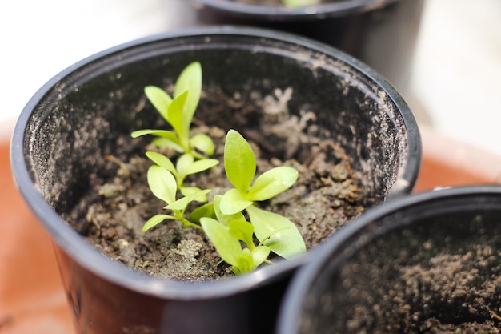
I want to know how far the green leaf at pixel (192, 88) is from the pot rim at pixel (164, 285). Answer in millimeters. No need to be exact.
87 mm
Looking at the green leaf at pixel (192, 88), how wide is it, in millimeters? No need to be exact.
8 mm
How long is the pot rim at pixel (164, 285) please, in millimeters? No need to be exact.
93 mm
